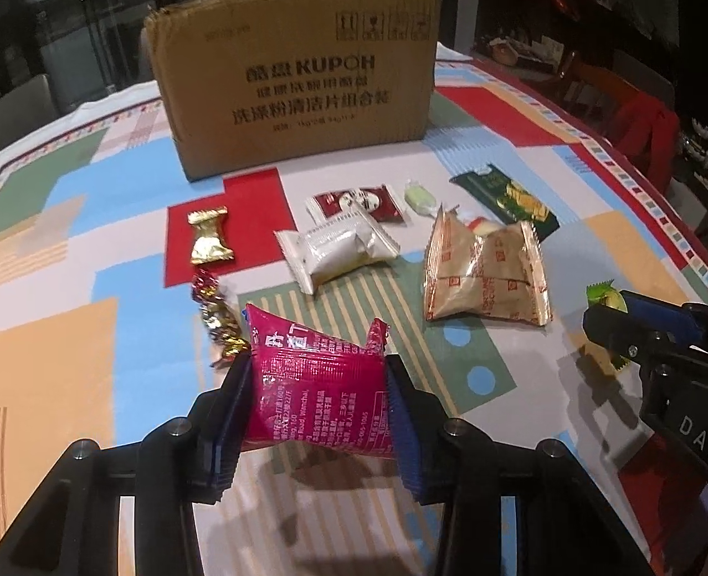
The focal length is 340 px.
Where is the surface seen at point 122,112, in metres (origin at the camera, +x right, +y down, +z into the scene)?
(-0.367, -0.283, 0.401)

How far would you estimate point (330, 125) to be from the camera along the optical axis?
26.8 cm

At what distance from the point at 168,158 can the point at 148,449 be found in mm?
323

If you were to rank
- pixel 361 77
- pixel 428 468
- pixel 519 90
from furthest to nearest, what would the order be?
pixel 519 90
pixel 361 77
pixel 428 468

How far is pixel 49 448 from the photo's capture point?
12.1cm

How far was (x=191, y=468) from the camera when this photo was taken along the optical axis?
0.201 ft

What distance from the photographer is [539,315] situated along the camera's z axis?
0.183 metres

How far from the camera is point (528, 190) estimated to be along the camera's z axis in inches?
10.83

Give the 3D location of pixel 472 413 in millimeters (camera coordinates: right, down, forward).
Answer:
(62, 64, 159)

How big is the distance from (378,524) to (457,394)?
0.076 meters

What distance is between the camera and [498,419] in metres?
0.156

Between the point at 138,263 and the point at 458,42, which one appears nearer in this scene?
the point at 138,263

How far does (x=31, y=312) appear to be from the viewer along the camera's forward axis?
6.84 inches

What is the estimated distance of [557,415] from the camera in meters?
0.156

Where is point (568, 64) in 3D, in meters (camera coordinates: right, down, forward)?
(0.577, -0.559, 0.607)

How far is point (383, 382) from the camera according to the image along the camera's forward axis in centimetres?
10.5

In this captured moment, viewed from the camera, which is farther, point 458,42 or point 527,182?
point 458,42

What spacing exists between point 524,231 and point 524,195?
0.072m

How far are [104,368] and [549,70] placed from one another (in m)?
2.822

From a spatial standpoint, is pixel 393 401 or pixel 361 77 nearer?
pixel 393 401

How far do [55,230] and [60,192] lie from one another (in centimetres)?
8.1

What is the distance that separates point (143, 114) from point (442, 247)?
0.467m

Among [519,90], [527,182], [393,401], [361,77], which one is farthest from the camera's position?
[519,90]
